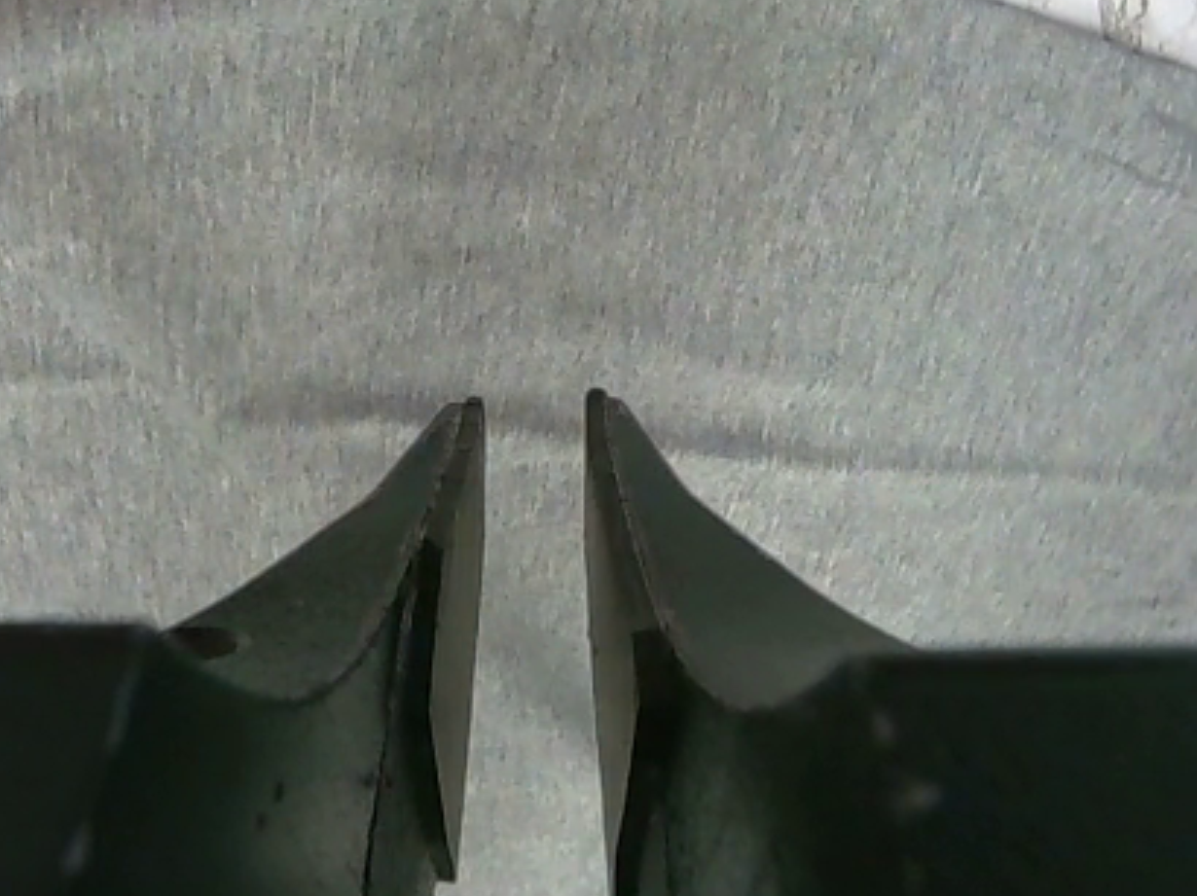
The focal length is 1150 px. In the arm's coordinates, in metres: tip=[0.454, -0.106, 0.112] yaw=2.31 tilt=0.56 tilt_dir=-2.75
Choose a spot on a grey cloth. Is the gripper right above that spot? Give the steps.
Grey cloth: pixel (106, 115)
Going straight down, the gripper lands at: (439, 209)
Error right in the picture ≈ -0.063 m
Error up in the picture ≈ 0.023 m
Picture right, in the arm's axes = (cos(yaw), sin(yaw)) = (cos(2.31), sin(2.31)) = (-0.674, 0.739)
Picture up, in the arm's axes = (-sin(yaw), cos(yaw)) = (-0.739, -0.674)
Move = error right × picture right + error up × picture up = -0.063 × (-0.674, 0.739) + 0.023 × (-0.739, -0.674) = (0.025, -0.062) m
Goal = tip + move = (0.454, -0.106) + (0.025, -0.062) = (0.479, -0.168) m
Length of the move = √(0.025² + (-0.062)²) = 0.067 m
Lined up (within 0.02 m)? 0.067 ≥ 0.02, so no
